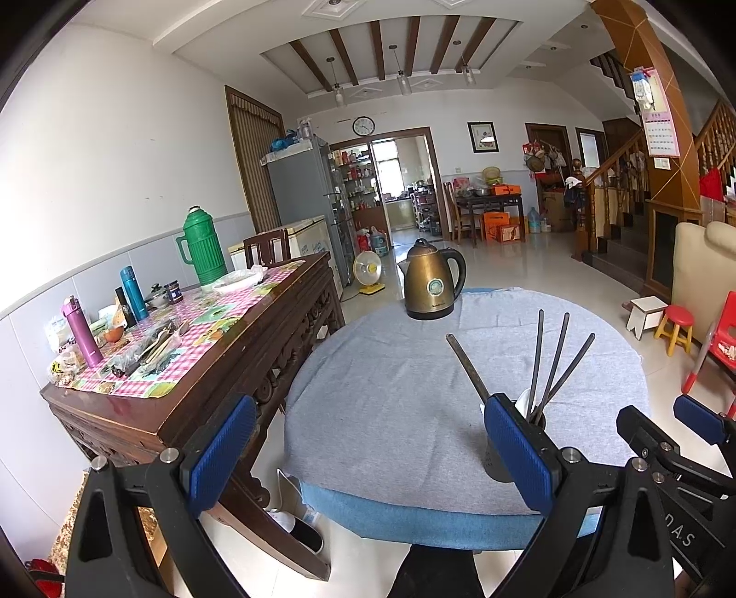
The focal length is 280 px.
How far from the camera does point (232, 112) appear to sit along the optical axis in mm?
2057

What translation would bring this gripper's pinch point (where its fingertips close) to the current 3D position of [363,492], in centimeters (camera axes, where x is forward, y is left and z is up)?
(24.1, 0.6, -23.5)

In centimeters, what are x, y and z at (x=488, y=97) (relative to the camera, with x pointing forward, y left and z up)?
(347.9, -210.8, 381.7)

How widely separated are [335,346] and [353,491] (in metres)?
0.484

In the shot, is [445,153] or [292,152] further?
[445,153]

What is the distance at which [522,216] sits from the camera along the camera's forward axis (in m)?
3.745

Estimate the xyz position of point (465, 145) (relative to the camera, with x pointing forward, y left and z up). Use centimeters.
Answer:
(397.6, -167.2, 292.1)

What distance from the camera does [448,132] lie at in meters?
3.913

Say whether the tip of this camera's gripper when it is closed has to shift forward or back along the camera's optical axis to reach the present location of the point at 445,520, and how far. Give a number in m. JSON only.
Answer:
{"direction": "forward", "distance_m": 0.167}

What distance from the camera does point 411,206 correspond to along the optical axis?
4836mm

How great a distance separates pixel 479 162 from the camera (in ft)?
13.364

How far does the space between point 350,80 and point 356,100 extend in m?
0.747

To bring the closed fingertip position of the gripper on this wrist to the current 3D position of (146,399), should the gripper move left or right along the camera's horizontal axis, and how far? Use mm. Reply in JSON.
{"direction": "left", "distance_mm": 361}

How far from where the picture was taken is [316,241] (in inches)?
91.75

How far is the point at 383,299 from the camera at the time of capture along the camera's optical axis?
2.774 m

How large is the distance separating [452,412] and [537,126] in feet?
18.354

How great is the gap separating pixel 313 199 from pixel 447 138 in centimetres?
279.6

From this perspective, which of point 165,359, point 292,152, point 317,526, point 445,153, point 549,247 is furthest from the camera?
point 445,153

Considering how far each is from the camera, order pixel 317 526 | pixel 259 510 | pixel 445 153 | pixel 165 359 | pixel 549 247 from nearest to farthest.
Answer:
pixel 259 510 < pixel 165 359 < pixel 317 526 < pixel 549 247 < pixel 445 153

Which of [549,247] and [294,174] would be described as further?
[549,247]

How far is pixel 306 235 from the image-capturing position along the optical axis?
2.074 meters

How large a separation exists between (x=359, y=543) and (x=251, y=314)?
2.760ft

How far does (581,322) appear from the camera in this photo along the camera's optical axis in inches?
24.62

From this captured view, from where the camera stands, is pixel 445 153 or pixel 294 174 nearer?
pixel 294 174

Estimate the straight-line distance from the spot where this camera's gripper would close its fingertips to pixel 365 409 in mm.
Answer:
448

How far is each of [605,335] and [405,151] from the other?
4783 millimetres

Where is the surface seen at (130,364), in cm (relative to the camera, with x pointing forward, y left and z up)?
(45.0, 51.9, -10.6)
